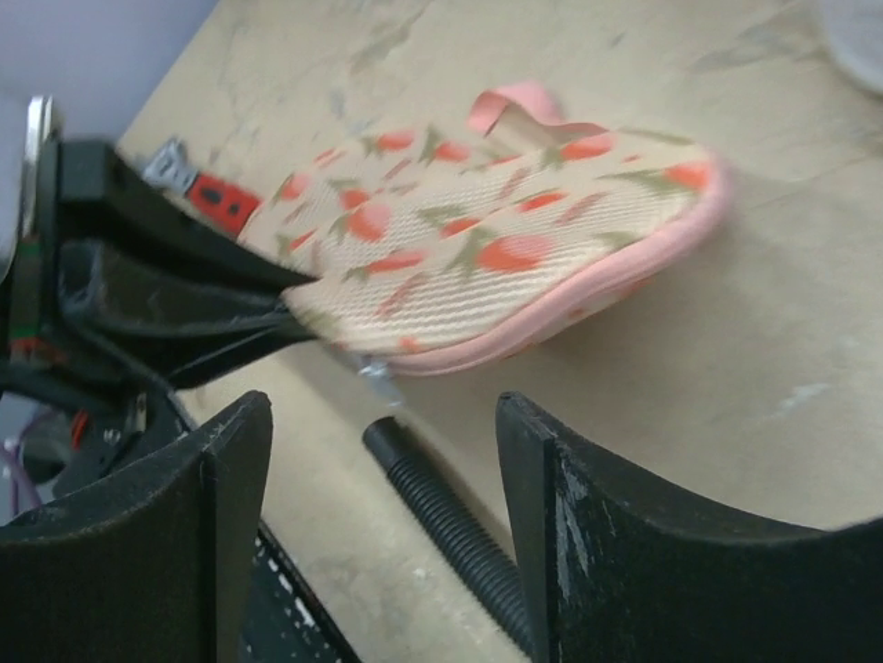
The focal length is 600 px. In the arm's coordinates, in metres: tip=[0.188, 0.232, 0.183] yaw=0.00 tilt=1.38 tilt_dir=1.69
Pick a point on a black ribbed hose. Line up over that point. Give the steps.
Black ribbed hose: pixel (486, 569)
Spot straight below the gripper: (581, 508)
Offset right in the picture ≈ -0.042 m
Offset up in the picture ≈ -0.027 m
Picture right, in the arm's axes = (cos(yaw), sin(yaw)) = (cos(0.00), sin(0.00)) = (1.000, 0.000)
Picture up, in the arm's axes = (-sin(yaw), cos(yaw)) = (0.000, 1.000)
Move = offset right × picture right + offset up × picture up = -0.042 × (1.000, 0.000) + (-0.027) × (0.000, 1.000) = (-0.042, -0.027) m
Goal = tip + move = (0.188, 0.232) + (-0.042, -0.027) = (0.146, 0.205) m
Length of the move = √((-0.042)² + (-0.027)²) = 0.050 m
Lined up before the move (within 0.02 m)? 0.050 ≥ 0.02, so no
